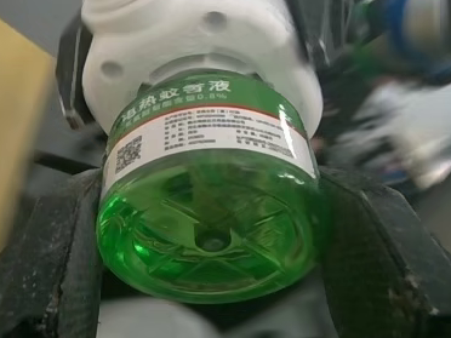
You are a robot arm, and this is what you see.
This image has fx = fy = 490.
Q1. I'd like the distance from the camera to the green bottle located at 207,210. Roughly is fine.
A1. 0.08 m.

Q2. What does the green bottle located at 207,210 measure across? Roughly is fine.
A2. I'd estimate 0.04 m.

